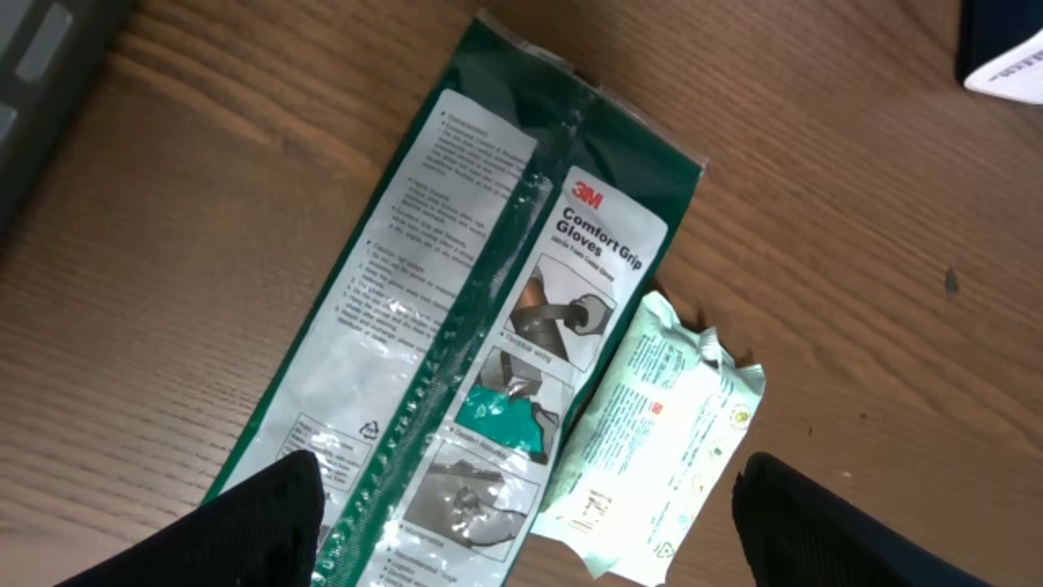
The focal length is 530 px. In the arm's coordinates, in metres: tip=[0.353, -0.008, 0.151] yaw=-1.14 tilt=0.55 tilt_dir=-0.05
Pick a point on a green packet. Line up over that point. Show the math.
Green packet: at (462, 331)
Where the gripper would land: (433, 376)
Offset right in the image ~ 0.013 m
Offset up in the image ~ 0.021 m
Image right, in the arm's axes = (cos(yaw), sin(yaw)) = (cos(-1.14), sin(-1.14)) = (0.418, -0.909)
Image up, in the arm's axes = (-sin(yaw), cos(yaw)) = (0.909, 0.418)
Move = offset right * image right + offset up * image up = 0.013 * (0.418, -0.909) + 0.021 * (0.909, 0.418) = (0.025, -0.003) m
Target = tip + move = (0.353, -0.008) + (0.025, -0.003) = (0.378, -0.011) m
Length of the move = sqrt(0.025**2 + (-0.003)**2) = 0.025 m
Lined up before the move (within 0.02 m)? 0.025 >= 0.02, so no
